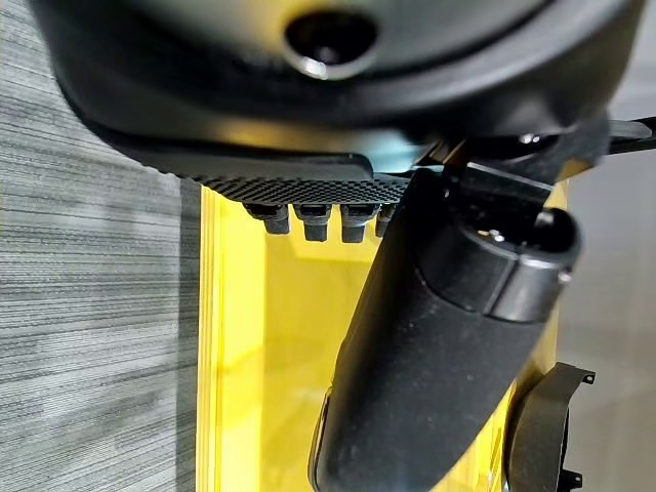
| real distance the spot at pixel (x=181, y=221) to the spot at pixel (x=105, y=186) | 13.5 centimetres |
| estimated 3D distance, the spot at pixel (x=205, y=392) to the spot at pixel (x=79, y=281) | 27.7 centimetres |
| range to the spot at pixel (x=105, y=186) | 50.9 centimetres |
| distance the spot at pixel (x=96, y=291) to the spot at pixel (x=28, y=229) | 13.1 centimetres |
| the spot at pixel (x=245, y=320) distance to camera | 47.7 centimetres |
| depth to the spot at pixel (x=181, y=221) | 61.0 centimetres |
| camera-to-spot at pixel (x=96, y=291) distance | 51.5 centimetres |
